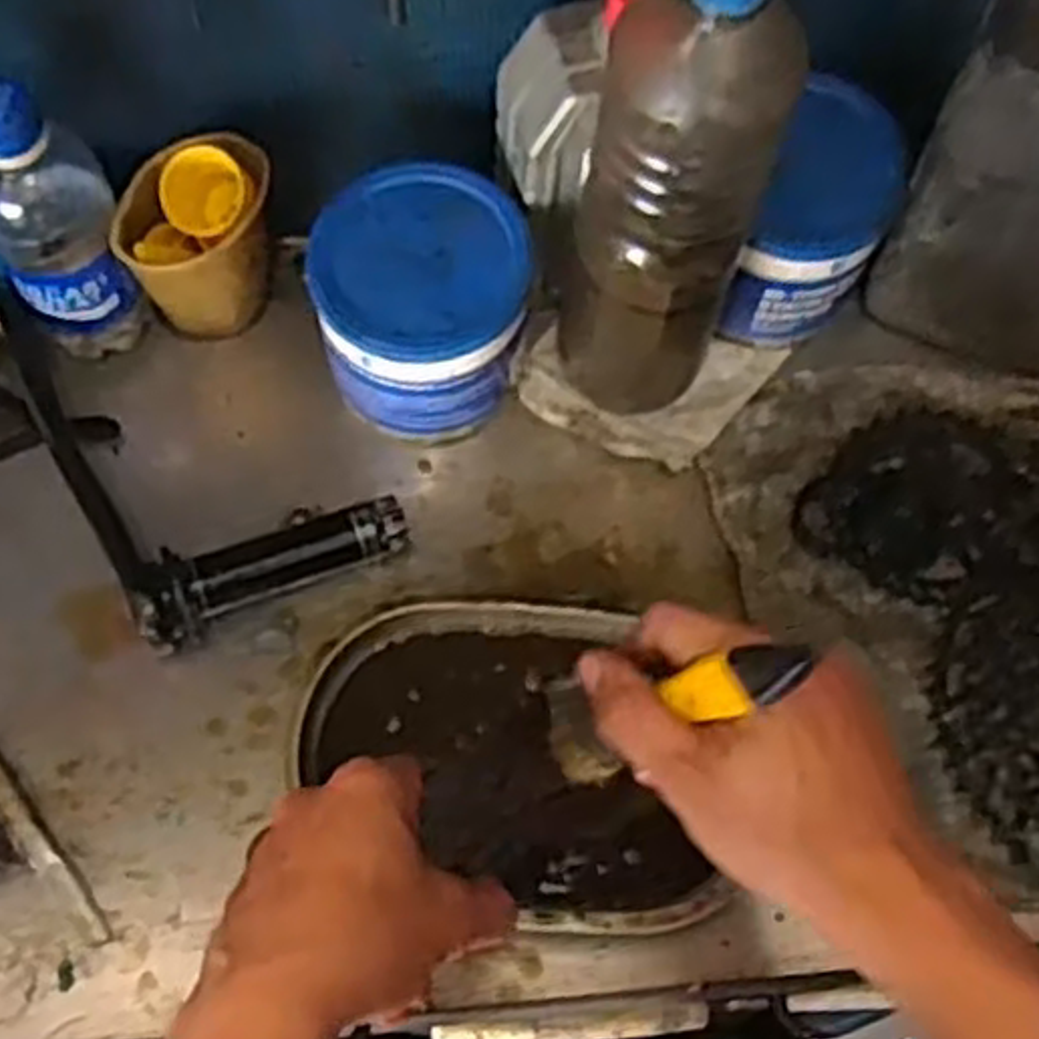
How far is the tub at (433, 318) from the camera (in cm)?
65.9
